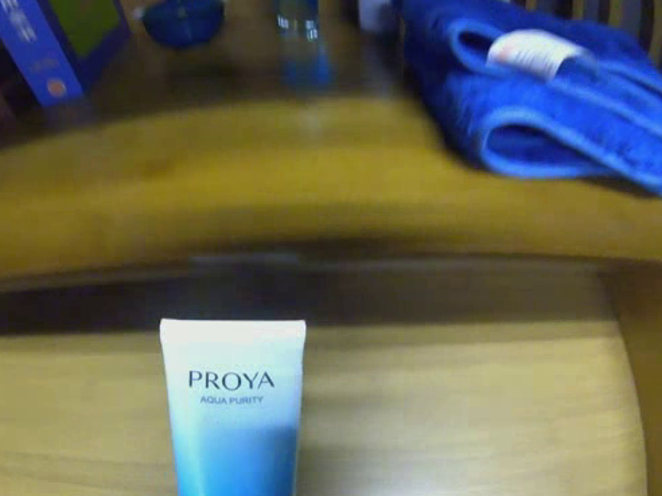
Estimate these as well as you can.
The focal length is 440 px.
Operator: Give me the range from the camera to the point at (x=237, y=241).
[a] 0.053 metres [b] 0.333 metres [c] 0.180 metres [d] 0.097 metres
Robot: c
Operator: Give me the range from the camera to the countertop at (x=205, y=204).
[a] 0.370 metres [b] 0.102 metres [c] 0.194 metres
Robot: c
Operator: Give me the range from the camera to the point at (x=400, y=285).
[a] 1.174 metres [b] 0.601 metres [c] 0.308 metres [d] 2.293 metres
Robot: c
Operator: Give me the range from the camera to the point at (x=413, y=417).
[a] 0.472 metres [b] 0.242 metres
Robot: b
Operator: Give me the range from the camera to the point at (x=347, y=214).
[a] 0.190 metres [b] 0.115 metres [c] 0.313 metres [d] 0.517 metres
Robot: a
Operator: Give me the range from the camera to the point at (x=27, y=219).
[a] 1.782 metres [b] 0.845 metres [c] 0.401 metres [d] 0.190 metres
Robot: d
